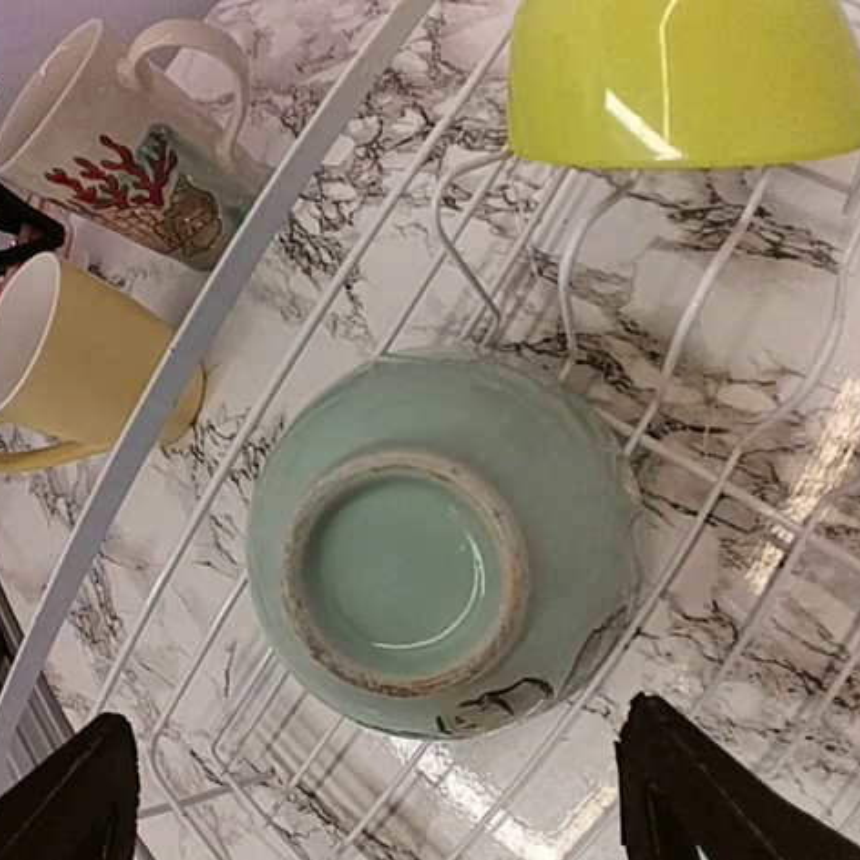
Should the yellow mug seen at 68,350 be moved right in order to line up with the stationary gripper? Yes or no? Yes.
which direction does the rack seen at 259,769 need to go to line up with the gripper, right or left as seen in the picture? right
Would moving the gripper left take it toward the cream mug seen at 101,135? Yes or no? Yes.
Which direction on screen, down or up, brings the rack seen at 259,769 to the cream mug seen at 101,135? up
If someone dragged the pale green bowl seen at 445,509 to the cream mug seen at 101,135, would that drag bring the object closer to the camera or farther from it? farther
